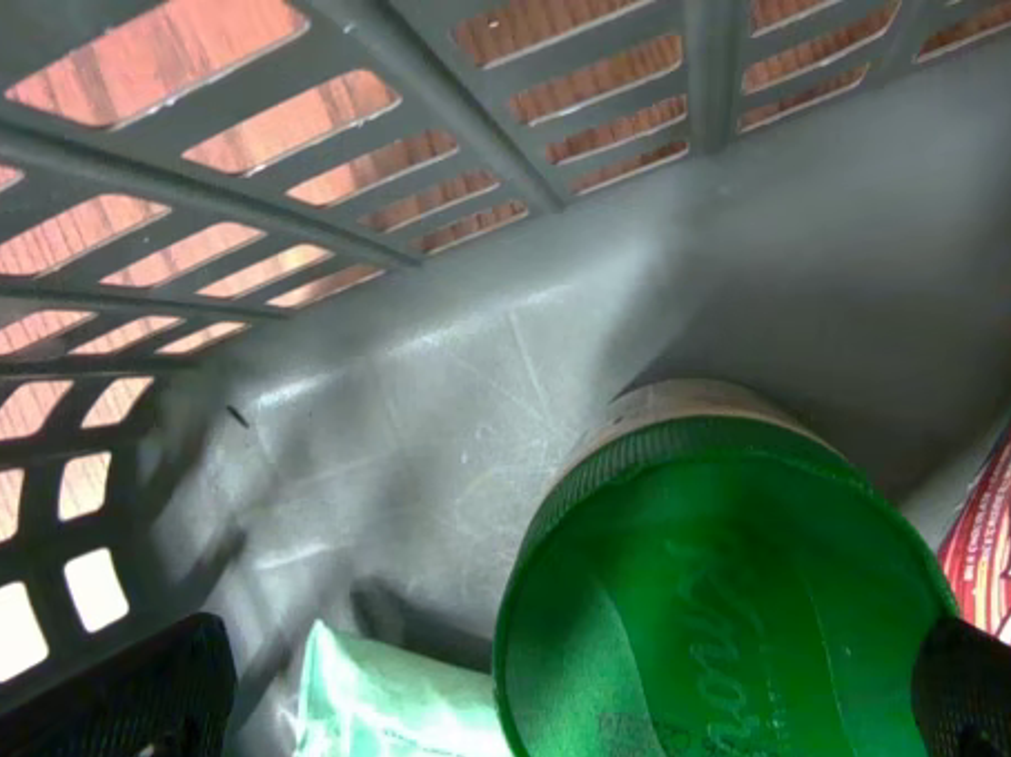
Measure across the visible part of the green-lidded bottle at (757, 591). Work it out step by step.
True size ≈ 5.9 cm
Edge pixels: (508, 591), (947, 591)
Apparent size = 947 − 508 = 439 px
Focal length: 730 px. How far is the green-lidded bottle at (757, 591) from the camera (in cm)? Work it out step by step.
Depth = focal length × true size / apparent size = 730 × 5.9 / 439 = 9.8 cm
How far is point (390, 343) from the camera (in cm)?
18.6
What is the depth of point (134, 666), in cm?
7.8
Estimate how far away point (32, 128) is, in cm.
6.8
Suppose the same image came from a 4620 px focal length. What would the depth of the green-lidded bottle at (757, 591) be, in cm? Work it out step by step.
Depth = focal length × true size / apparent size = 4620 × 5.9 / 439 = 62.1 cm
